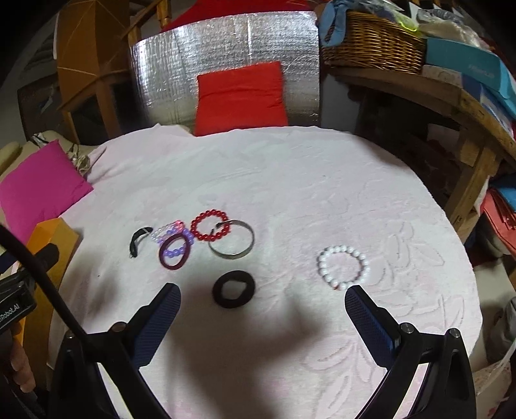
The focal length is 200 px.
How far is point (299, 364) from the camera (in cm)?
15.3
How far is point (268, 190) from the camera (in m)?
0.348
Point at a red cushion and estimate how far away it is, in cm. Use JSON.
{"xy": [246, 96], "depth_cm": 72.8}
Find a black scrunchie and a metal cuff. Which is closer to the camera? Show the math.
Black scrunchie: at (235, 275), depth ≈ 22.6 cm
Metal cuff: at (248, 249), depth ≈ 25.6 cm
Comparison: 22.6 < 25.6
Answer: black scrunchie
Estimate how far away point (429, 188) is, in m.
0.523
